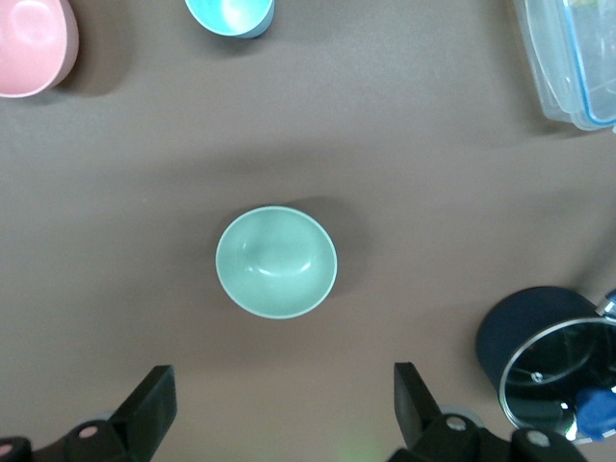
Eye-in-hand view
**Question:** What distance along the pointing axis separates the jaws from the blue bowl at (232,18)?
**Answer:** 242 millimeters

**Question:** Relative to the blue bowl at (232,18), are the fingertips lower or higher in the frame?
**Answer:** lower

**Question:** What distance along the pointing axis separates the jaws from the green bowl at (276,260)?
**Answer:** 305 millimeters

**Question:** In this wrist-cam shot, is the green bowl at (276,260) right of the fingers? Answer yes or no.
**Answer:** no

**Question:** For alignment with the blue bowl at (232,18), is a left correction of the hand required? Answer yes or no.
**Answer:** yes

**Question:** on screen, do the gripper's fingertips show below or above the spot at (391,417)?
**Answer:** above

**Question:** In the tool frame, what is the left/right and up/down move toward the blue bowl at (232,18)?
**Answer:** left by 66 millimeters; up by 250 millimeters

